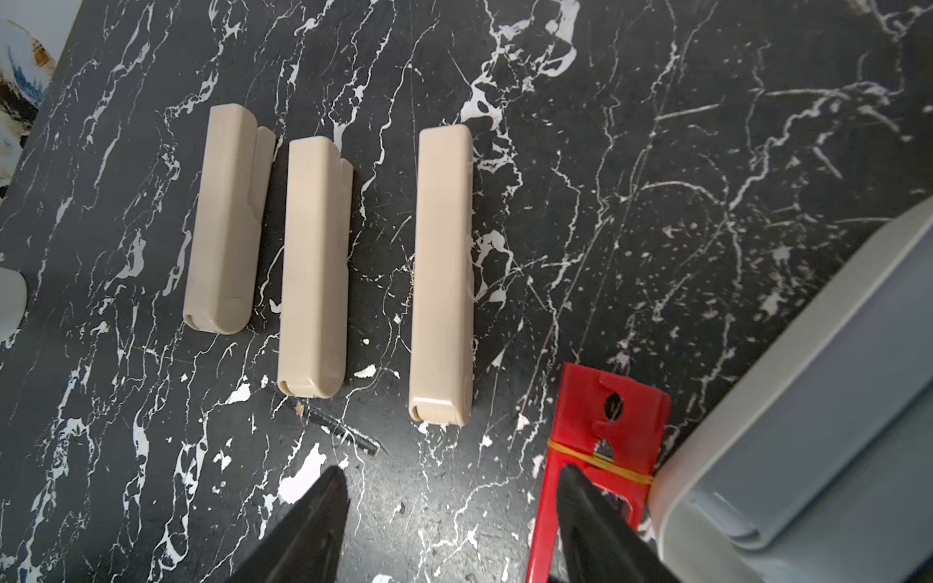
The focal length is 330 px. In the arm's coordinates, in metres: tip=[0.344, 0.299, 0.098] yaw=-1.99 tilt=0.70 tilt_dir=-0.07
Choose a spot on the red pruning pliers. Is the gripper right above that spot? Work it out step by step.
Red pruning pliers: pixel (606, 418)
Where the gripper would land: (499, 426)
Error right in the picture ≈ 0.051 m
Error up in the picture ≈ 0.009 m
Picture right, in the arm's axes = (cos(yaw), sin(yaw)) = (cos(-1.99), sin(-1.99)) = (-0.407, -0.913)
Picture up, in the arm's axes = (-sin(yaw), cos(yaw)) = (0.913, -0.407)
Move = error right × picture right + error up × picture up = 0.051 × (-0.407, -0.913) + 0.009 × (0.913, -0.407) = (-0.013, -0.050) m
New position = tip + move = (0.344, 0.299) + (-0.013, -0.050) = (0.331, 0.249) m
Distance to move = √((-0.013)² + (-0.050)²) = 0.052 m
Lined up (within 0.02 m)? 0.052 ≥ 0.02, so no
